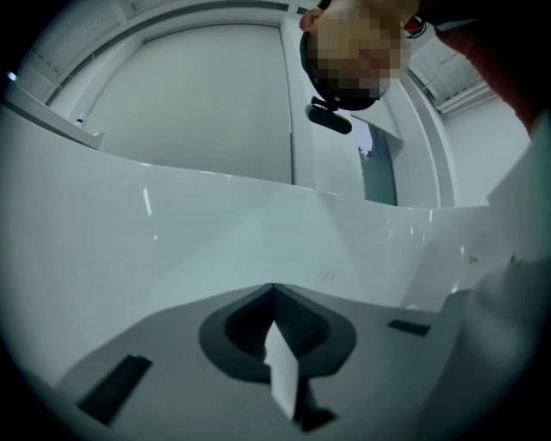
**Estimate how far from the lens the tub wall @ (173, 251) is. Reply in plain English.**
It's 0.225 metres away.

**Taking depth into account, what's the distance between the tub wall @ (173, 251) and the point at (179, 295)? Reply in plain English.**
0.095 metres or so.

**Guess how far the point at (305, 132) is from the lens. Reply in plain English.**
Roughly 0.410 metres from the viewpoint.

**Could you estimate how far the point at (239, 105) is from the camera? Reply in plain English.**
It's about 0.481 metres away.

